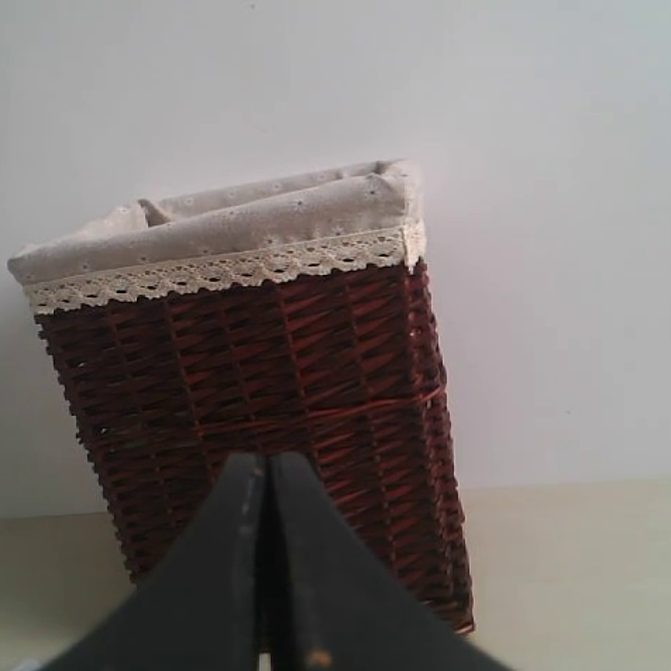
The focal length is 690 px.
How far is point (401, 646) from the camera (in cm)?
6.5
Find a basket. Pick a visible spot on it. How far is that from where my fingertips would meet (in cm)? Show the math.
Where the fingertips would meet: at (270, 506), depth ≈ 12.0 cm
Basket: at (255, 317), depth ≈ 49.4 cm
Ahead = object depth - fingertip depth = 49.4 - 12.0 = 37.4 cm
Right of the fingertips ≈ -0.5 cm
Down from the fingertips ≈ -2.9 cm
Straight-line distance = √(ahead² + right² + down²) = √(37.4² + (-0.5)² + (-2.9)²) = 37.5 cm
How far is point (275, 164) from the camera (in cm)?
69.8
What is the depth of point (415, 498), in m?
0.520
